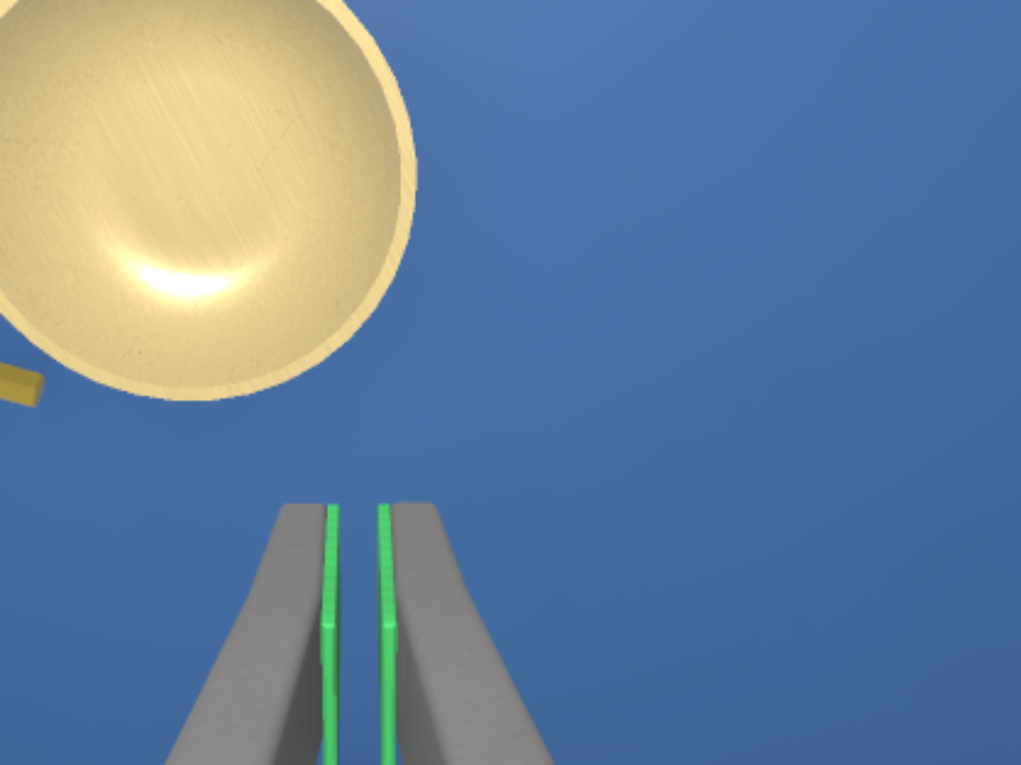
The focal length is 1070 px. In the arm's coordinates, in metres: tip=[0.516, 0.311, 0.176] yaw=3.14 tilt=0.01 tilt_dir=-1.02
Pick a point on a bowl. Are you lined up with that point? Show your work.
Bowl: pixel (177, 162)
Spot straight below the gripper: (362, 286)
Gap right in the picture ~ -0.041 m
Gap up in the picture ~ 0.023 m
Picture right, in the arm's axes = (cos(yaw), sin(yaw)) = (cos(3.14), sin(3.14)) = (-1.000, 0.002)
Picture up, in the arm's axes = (-sin(yaw), cos(yaw)) = (-0.002, -1.000)
Move = gap right * picture right + gap up * picture up = -0.041 * (-1.000, 0.002) + 0.023 * (-0.002, -1.000) = (0.041, -0.023) m
Goal = tip + move = (0.516, 0.311) + (0.041, -0.023) = (0.557, 0.288) m
Distance to move = sqrt(0.041**2 + (-0.023)**2) = 0.047 m
Lined up (within 0.02 m)? 0.047 >= 0.02, so no
